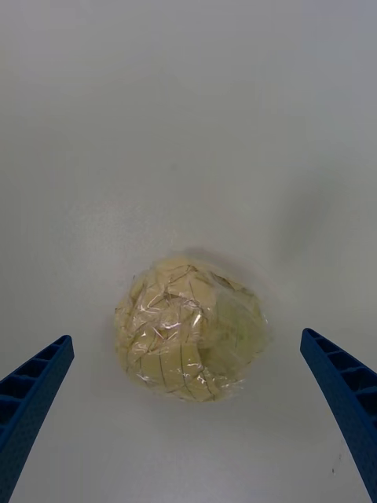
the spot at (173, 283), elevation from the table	4.4 cm
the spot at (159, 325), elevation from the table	5.3 cm
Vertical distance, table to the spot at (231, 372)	5.4 cm
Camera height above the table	17.0 cm
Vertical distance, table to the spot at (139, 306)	4.5 cm
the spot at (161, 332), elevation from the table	5.4 cm
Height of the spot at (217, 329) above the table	5.6 cm
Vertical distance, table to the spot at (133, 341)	5.2 cm
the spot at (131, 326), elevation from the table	4.9 cm
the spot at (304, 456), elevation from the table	0.0 cm
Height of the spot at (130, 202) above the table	0.0 cm
